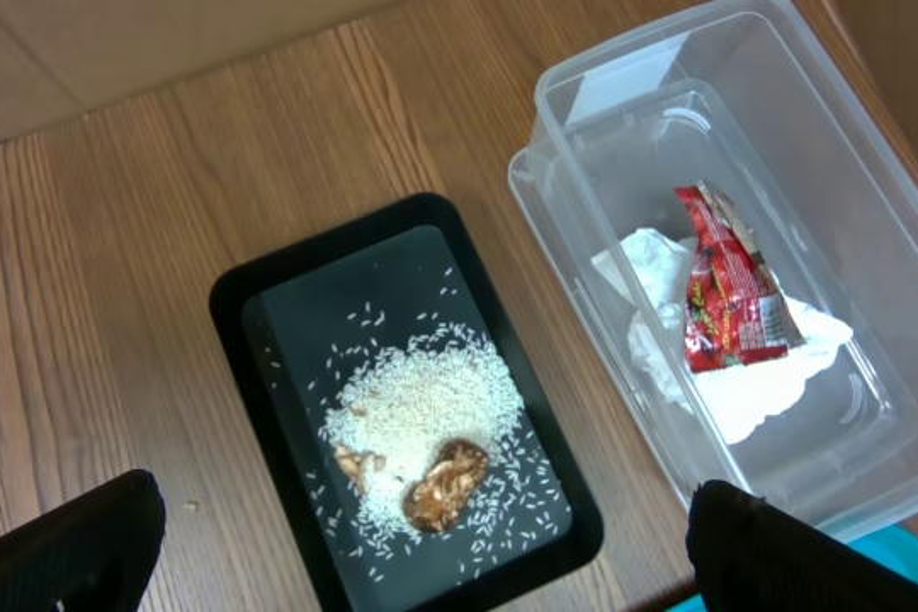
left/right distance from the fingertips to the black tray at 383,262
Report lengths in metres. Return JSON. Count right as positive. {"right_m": -0.035}
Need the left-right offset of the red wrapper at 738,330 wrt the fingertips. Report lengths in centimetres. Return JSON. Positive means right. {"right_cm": 20.3}
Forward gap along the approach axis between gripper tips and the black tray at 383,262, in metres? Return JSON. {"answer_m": 0.324}
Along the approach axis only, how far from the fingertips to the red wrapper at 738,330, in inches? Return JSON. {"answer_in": 9.7}
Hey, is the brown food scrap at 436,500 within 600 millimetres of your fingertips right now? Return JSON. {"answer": true}
